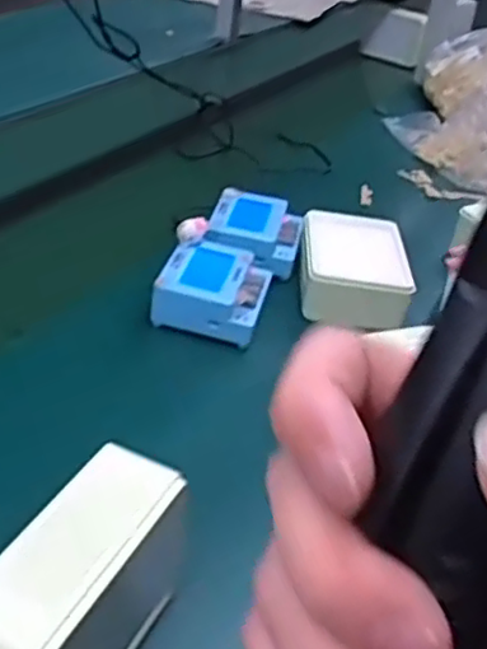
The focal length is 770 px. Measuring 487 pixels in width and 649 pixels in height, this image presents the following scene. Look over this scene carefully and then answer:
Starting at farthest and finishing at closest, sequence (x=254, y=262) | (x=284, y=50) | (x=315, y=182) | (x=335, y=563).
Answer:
(x=284, y=50), (x=315, y=182), (x=254, y=262), (x=335, y=563)

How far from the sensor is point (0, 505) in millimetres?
719

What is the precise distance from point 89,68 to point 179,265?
1.627 feet

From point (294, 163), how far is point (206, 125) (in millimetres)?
150

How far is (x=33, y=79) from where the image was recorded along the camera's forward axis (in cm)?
110.4

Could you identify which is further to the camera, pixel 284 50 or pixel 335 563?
pixel 284 50

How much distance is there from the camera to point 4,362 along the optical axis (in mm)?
738

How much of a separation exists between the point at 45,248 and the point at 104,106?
382 mm

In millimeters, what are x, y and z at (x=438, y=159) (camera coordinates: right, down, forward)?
(292, -248, 1165)

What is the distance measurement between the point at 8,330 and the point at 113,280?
0.112 metres

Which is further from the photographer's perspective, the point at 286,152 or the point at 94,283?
the point at 286,152

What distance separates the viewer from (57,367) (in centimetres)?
74.4

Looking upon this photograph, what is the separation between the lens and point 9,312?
29.22 inches

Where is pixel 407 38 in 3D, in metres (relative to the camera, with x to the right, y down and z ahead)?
(0.329, -0.567, 1.512)

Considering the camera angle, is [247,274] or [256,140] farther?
[256,140]

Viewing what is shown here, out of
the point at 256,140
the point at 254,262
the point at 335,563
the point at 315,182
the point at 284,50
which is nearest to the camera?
the point at 335,563

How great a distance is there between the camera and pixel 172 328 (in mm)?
735

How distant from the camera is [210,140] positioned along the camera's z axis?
110.6 cm

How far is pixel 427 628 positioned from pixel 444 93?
128.0 cm

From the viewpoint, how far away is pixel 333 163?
1096 mm

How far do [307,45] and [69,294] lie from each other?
4.118 feet

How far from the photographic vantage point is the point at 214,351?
2.411 ft

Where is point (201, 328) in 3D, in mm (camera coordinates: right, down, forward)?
(-39, 4, 723)
